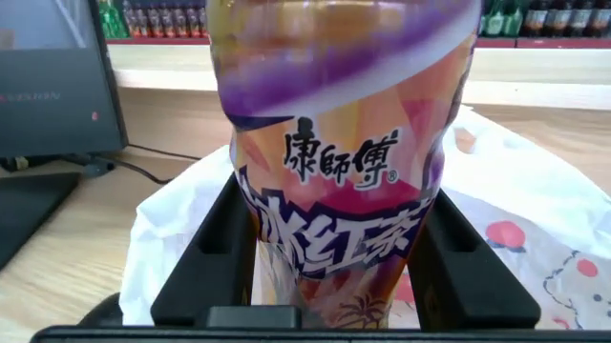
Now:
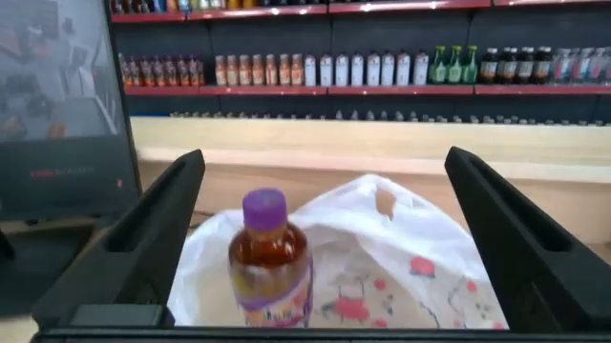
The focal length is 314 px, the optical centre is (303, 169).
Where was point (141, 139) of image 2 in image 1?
[122, 61]
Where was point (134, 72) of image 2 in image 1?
[141, 22]
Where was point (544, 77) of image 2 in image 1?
[602, 29]
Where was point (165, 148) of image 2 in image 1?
[151, 70]
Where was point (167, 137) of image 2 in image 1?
[156, 60]
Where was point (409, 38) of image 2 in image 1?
out of view
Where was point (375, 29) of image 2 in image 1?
out of view
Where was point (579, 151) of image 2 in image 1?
out of view
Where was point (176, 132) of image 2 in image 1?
[168, 55]
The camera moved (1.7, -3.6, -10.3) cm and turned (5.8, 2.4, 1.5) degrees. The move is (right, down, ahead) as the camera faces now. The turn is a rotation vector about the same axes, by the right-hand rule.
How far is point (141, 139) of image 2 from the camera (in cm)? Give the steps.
Same point in image 1: (122, 61)
Lens distortion: small
Without the rotation = (122, 61) rotated by (-5.8, -2.4, -1.5) degrees = (107, 98)
Shift in y = 98 - 139 = -41 px
Pixels from centre = 98 - 169 = -71 px
Depth = (focal length · move down - pixels from centre · move ahead) / shift = (314 · (-3.6) - (-71) · (-10.3)) / (-41) = (-1130.4 - 731.3) / (-41) = -1861.7 / (-41) = 45.4 cm
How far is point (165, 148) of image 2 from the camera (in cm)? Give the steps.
Same point in image 1: (151, 70)
Lens distortion: small
Without the rotation = (151, 70) rotated by (-5.8, -2.4, -1.5) degrees = (136, 106)
Shift in y = 106 - 148 = -42 px
Pixels from centre = 106 - 169 = -63 px
Depth = (focal length · move down - pixels from centre · move ahead) / shift = (314 · (-3.6) - (-63) · (-10.3)) / (-42) = (-1130.4 - 648.9) / (-42) = -1779.3 / (-42) = 42.4 cm
